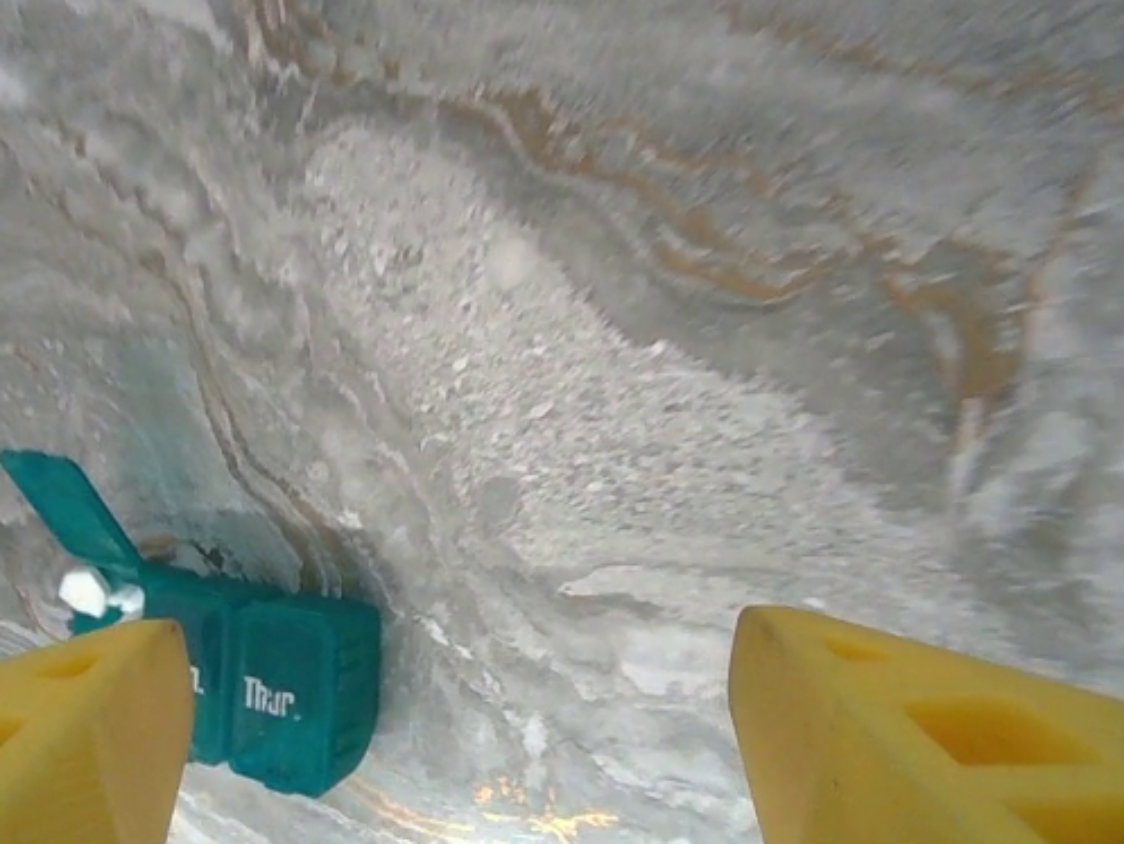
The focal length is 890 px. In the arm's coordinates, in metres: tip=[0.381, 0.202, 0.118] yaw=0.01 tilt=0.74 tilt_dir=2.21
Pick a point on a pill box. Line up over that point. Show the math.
Pill box: at (279, 684)
Where the gripper would land: (692, 546)
Offset right in the picture ≈ -0.088 m
Offset up in the picture ≈ -0.031 m
Picture right, in the arm's axes = (cos(yaw), sin(yaw)) = (cos(0.01), sin(0.01)) = (1.000, 0.010)
Picture up, in the arm's axes = (-sin(yaw), cos(yaw)) = (-0.010, 1.000)
Move = offset right × picture right + offset up × picture up = -0.088 × (1.000, 0.010) + (-0.031) × (-0.010, 1.000) = (-0.088, -0.032) m
Target = tip + move = (0.381, 0.202) + (-0.088, -0.032) = (0.293, 0.170) m
Length of the move = √((-0.088)² + (-0.032)²) = 0.094 m
Lined up already (within 0.02 m)? 0.094 ≥ 0.02, so no
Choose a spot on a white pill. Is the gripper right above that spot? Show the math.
White pill: at (84, 589)
Where the gripper would land: (692, 546)
Offset right in the picture ≈ -0.150 m
Offset up in the picture ≈ -0.013 m
Picture right, in the arm's axes = (cos(yaw), sin(yaw)) = (cos(0.01), sin(0.01)) = (1.000, 0.010)
Picture up, in the arm's axes = (-sin(yaw), cos(yaw)) = (-0.010, 1.000)
Move = offset right × picture right + offset up × picture up = -0.150 × (1.000, 0.010) + (-0.013) × (-0.010, 1.000) = (-0.150, -0.014) m
Target = tip + move = (0.381, 0.202) + (-0.150, -0.014) = (0.231, 0.188) m
Length of the move = √((-0.150)² + (-0.014)²) = 0.151 m
Lined up (within 0.02 m)? 0.151 ≥ 0.02, so no
